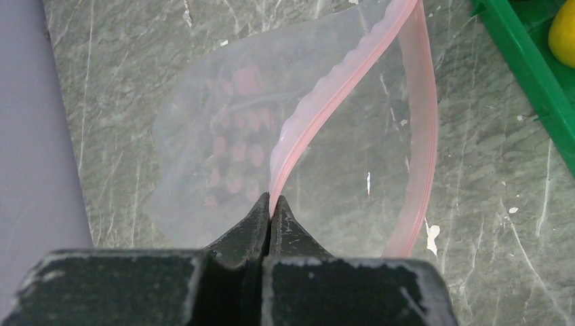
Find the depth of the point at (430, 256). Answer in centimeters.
Looks like 32.4 centimetres.
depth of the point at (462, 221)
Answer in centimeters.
Close to 31.4 centimetres.
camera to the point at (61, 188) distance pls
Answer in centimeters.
That's 48.2 centimetres.
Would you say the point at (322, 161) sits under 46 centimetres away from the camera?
yes
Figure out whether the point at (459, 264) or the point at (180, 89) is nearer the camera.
It's the point at (459, 264).
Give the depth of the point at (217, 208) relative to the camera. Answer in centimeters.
Depth: 40.6 centimetres.
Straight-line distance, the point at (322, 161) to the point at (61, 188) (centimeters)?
Around 43.8 centimetres.
